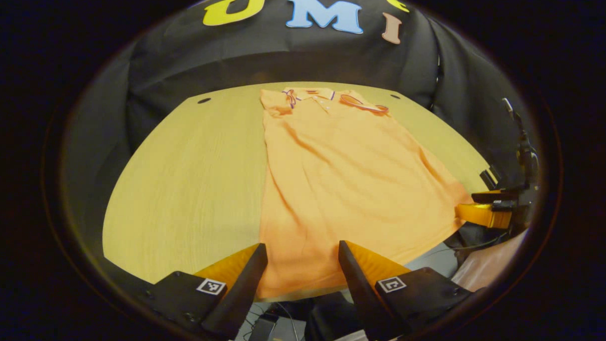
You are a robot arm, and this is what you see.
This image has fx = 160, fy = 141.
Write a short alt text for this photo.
An orange shirt lies spread out on a pale wooden table in front of two robot gripper fingers.
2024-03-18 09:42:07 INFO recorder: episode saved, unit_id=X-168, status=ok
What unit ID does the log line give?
X-168
Of the two, the table at [191, 192] and the point at [357, 73], which one is farther back?
The point at [357, 73] is further away.
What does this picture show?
A fisheye view shows an orange garment laid on a light wood tabletop, with black and orange gripper parts in front and colourful letters on a dark backdrop behind.
